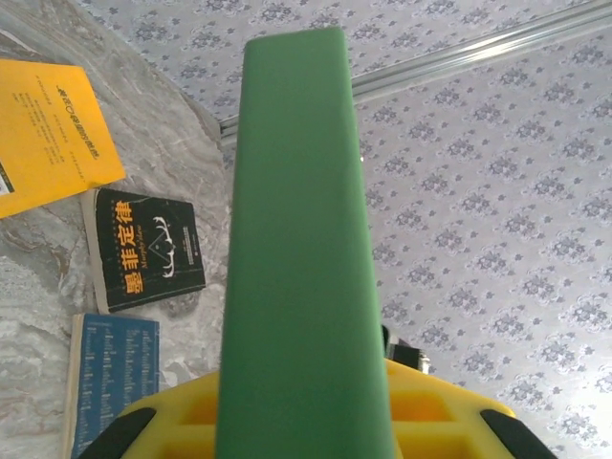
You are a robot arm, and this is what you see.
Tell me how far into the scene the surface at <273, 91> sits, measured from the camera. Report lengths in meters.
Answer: The distance between the lens and the surface at <273, 91> is 0.074m.
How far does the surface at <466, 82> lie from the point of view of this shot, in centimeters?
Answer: The surface at <466, 82> has a depth from the camera of 79.4cm.
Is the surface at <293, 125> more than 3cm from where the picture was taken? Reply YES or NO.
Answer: YES
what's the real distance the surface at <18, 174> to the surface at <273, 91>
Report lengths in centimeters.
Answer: The segment joining the surface at <18, 174> and the surface at <273, 91> has a length of 39.8cm.
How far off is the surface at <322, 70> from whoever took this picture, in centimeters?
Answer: The estimated depth of the surface at <322, 70> from the camera is 7.5cm.
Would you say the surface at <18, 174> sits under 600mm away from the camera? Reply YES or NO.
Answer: YES
